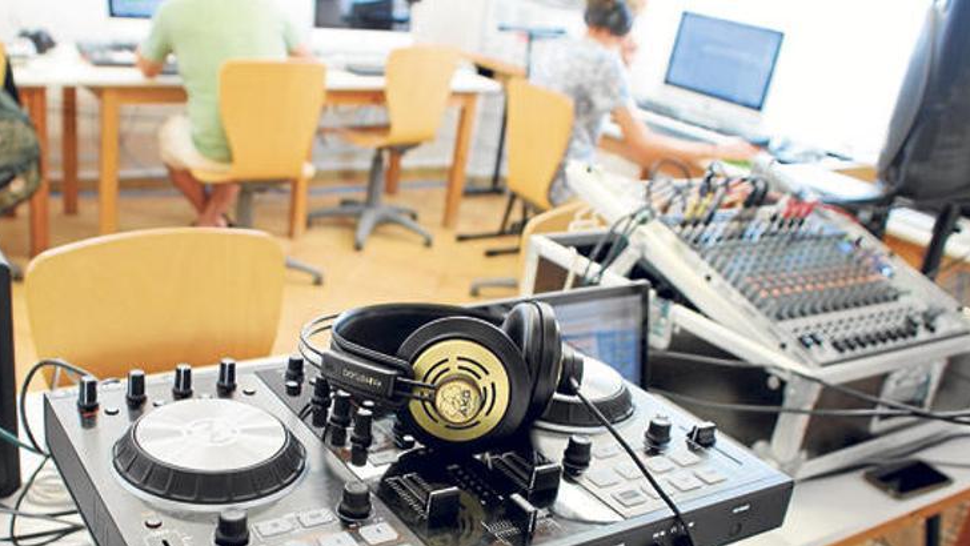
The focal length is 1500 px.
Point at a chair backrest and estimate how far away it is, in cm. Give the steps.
Position in the image: (156, 300)
Edge pixels: (31, 310), (281, 289)
Size in pixels = sqrt((281 - 31)**2 + (310 - 289)**2) = 251 px
Actual size ~ 32.1 cm
Distance from the camera = focal length * actual size / size in pixels = 1500 * 32.1 / 251 = 191.8 cm
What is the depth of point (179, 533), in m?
1.219
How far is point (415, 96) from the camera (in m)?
4.013
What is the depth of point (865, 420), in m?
1.839
